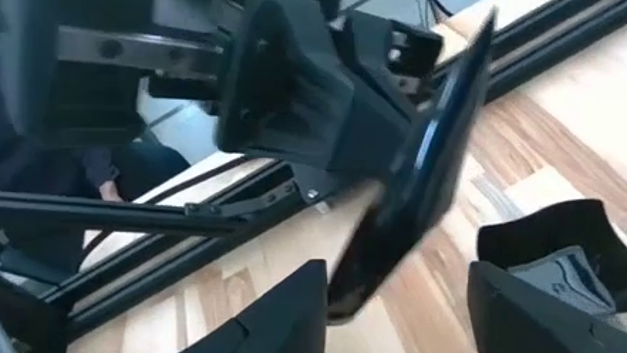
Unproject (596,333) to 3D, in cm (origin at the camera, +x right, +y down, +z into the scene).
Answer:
(4.3, 2.4, 6.4)

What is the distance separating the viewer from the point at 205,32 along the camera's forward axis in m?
0.167

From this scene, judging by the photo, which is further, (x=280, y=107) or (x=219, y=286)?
(x=219, y=286)

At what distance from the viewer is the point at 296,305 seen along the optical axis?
80 millimetres

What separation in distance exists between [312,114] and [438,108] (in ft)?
0.164

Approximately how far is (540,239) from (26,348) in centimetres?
46.2

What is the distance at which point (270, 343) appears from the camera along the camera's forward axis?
0.066 m

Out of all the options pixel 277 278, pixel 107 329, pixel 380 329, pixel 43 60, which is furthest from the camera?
pixel 107 329

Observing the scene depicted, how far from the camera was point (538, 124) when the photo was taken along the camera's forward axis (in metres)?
0.391

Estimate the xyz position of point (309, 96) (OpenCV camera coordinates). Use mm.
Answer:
(-1, -26, 150)

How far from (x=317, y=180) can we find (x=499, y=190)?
6.56 inches

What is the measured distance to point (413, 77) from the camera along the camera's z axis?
24.6 centimetres

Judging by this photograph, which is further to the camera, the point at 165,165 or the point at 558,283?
the point at 165,165

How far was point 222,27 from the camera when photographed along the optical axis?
167 millimetres

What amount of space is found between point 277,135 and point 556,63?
1.232 feet

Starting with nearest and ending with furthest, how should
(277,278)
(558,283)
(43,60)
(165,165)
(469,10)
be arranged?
(43,60) → (558,283) → (277,278) → (469,10) → (165,165)

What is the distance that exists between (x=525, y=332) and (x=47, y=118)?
148 millimetres

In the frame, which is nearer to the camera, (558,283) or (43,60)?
(43,60)

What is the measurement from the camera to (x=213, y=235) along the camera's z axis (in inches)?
17.55

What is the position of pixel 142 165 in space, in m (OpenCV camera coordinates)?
(-0.433, -0.026, 1.220)

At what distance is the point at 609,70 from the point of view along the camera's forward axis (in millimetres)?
396

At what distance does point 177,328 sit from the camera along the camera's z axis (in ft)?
1.379

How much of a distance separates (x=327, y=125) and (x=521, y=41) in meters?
0.405
